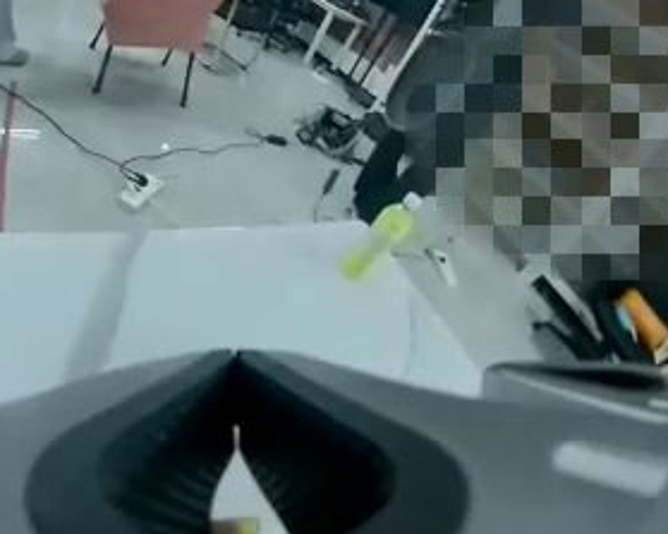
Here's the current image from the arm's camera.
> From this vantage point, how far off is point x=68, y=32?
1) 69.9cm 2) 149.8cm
2) 149.8cm
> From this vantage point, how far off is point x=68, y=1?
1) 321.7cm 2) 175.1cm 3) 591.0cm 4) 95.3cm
2) 175.1cm
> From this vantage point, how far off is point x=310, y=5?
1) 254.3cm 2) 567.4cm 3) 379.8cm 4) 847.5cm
3) 379.8cm
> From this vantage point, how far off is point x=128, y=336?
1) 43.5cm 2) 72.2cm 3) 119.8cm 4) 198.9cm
1) 43.5cm
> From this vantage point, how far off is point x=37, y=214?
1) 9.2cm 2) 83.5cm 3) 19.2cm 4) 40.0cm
2) 83.5cm
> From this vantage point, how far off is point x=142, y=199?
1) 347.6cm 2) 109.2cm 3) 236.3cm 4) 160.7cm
2) 109.2cm
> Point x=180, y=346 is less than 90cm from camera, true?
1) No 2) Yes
2) Yes
